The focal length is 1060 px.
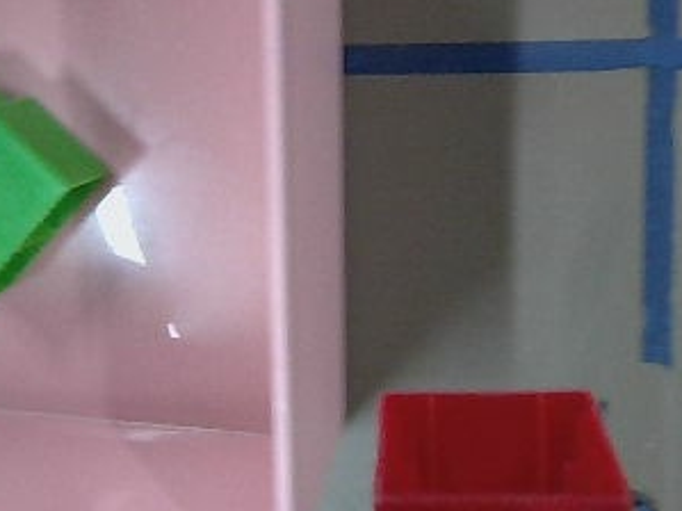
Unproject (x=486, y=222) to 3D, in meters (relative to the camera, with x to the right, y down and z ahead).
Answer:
(0.049, -0.011, 0.353)

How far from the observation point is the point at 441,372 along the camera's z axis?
14.57 inches

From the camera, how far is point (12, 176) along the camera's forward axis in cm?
34.7

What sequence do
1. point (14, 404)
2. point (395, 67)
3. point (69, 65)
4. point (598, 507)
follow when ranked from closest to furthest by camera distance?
point (598, 507) < point (395, 67) < point (69, 65) < point (14, 404)

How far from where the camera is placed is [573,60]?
1.092 ft

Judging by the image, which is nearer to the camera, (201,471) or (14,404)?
(201,471)

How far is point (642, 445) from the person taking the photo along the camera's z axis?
0.36m

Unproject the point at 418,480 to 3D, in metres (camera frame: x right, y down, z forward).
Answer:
(0.013, 0.037, 0.175)

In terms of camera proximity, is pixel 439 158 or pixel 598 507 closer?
pixel 598 507

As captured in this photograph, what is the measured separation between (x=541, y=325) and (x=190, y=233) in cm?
12.6

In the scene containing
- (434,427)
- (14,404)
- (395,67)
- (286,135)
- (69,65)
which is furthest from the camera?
(14,404)

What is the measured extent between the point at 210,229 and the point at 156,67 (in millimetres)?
58

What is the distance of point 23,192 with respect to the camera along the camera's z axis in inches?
13.69

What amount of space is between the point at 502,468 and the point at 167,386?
0.24m

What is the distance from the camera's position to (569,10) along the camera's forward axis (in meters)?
0.33

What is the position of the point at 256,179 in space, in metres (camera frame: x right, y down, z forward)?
(-0.029, -0.026, 0.365)

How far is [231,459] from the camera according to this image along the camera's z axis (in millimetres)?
373

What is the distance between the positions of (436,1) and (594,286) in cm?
10.8

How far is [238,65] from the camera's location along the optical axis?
0.36 m

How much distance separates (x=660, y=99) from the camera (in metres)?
0.33

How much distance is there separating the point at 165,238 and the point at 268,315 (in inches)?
1.78

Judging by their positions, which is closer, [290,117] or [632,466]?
[290,117]

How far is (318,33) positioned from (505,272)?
107mm
